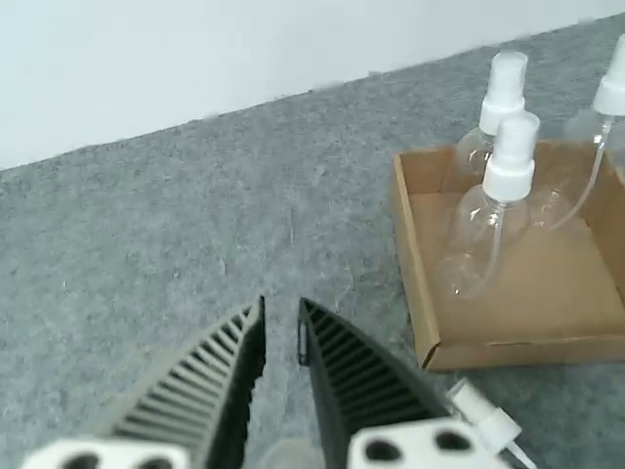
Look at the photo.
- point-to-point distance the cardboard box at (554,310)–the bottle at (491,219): 9.7 cm.
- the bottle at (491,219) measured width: 3.6 cm.
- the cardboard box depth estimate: 28.8 cm.
